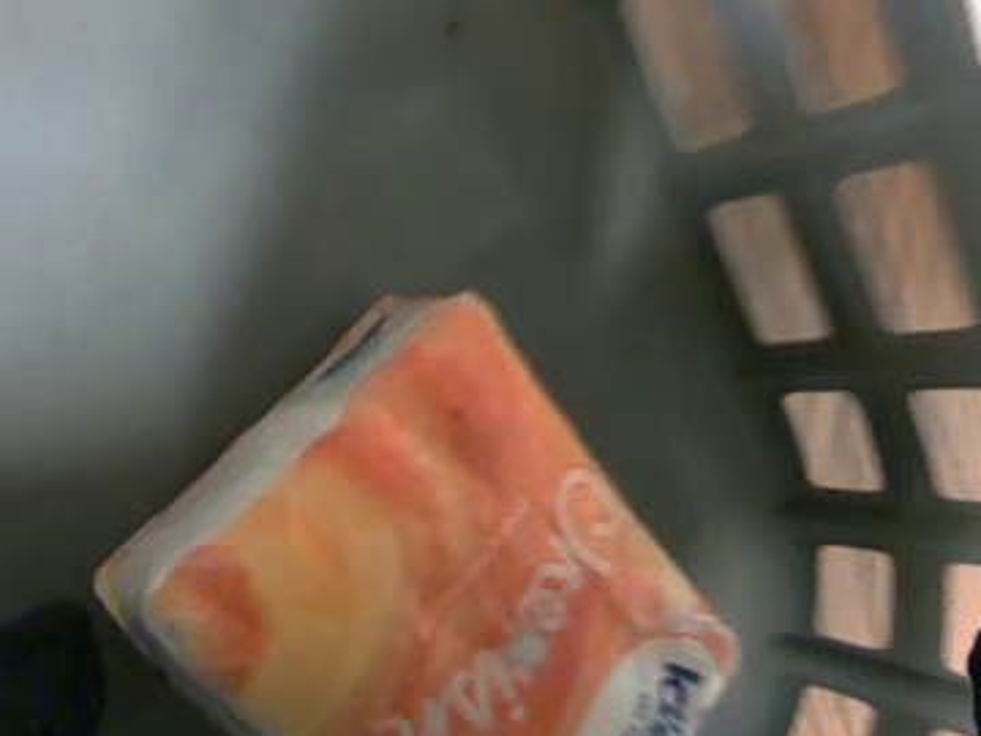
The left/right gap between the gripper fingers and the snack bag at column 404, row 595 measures 0.5in to the left.
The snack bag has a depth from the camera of 3.8in.
